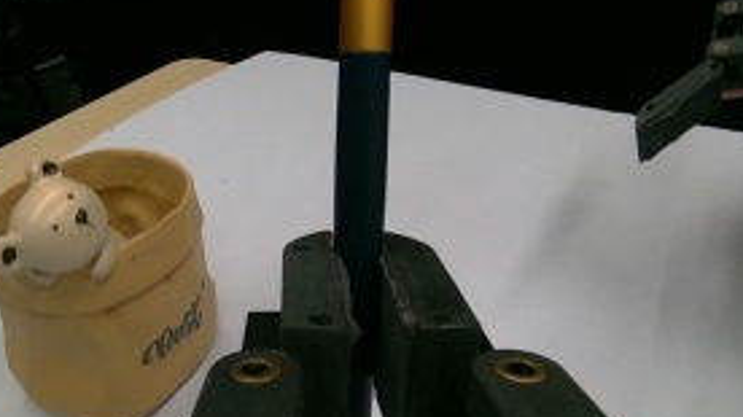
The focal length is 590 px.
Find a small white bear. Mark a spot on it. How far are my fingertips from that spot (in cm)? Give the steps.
Where the fingertips would meet: pixel (367, 293), depth ≈ 11.2 cm
Small white bear: pixel (60, 238), depth ≈ 16.1 cm
Ahead = object depth - fingertip depth = 16.1 - 11.2 = 4.9 cm
Right of the fingertips ≈ -8.0 cm
Down from the fingertips ≈ -1.4 cm
Total distance = √(ahead² + right² + down²) = √(4.9² + (-8.0)² + (-1.4)²) = 9.5 cm
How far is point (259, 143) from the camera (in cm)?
39.8
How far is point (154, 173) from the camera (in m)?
0.230
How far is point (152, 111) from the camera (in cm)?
43.3
